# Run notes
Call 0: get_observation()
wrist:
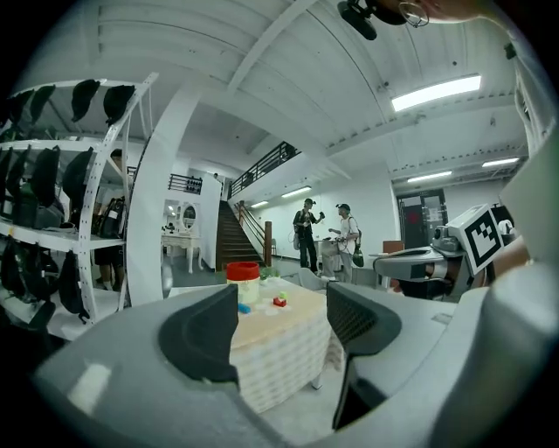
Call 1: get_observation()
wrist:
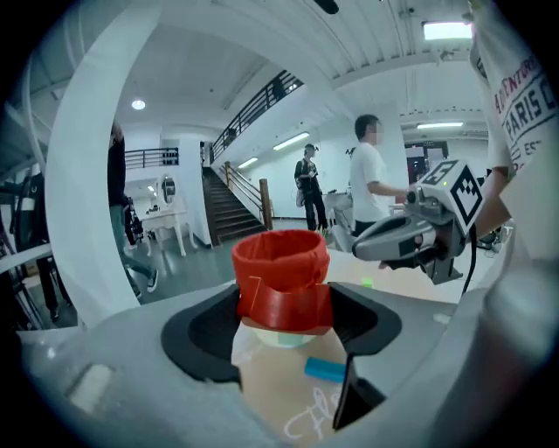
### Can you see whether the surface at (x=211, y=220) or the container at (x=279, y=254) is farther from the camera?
The surface at (x=211, y=220)

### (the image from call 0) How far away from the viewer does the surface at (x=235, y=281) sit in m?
About 0.60 meters

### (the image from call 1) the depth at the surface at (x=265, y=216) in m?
About 3.17 meters

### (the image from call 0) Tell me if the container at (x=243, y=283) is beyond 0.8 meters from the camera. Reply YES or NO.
NO

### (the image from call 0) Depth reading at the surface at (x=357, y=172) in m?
About 3.13 meters

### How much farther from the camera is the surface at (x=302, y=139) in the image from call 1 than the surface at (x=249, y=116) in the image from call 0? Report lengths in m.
1.95 meters

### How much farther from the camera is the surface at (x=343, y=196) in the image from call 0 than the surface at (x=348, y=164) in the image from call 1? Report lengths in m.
0.61 meters

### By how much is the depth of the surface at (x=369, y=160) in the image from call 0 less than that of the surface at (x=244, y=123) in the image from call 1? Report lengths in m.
0.82 meters

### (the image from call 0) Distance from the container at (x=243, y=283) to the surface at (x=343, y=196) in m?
About 3.50 meters

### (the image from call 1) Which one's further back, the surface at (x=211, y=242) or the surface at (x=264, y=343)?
The surface at (x=211, y=242)

